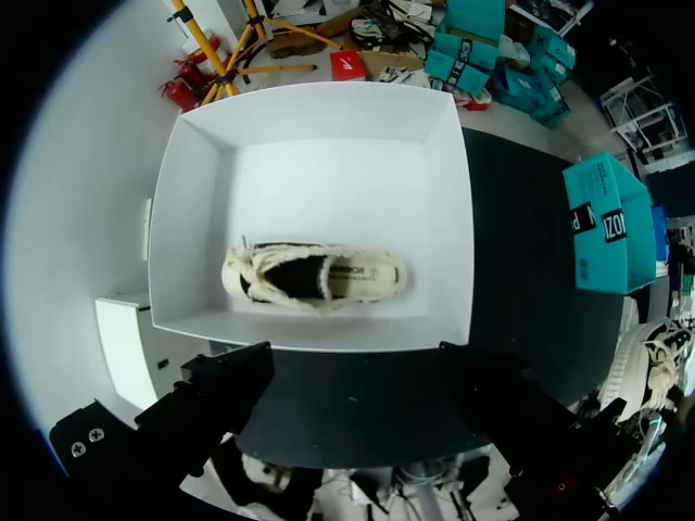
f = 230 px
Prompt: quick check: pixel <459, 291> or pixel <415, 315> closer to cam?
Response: pixel <459, 291>

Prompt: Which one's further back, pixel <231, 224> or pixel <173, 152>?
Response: pixel <231, 224>

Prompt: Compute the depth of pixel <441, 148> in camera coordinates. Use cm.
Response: roughly 26.1 cm

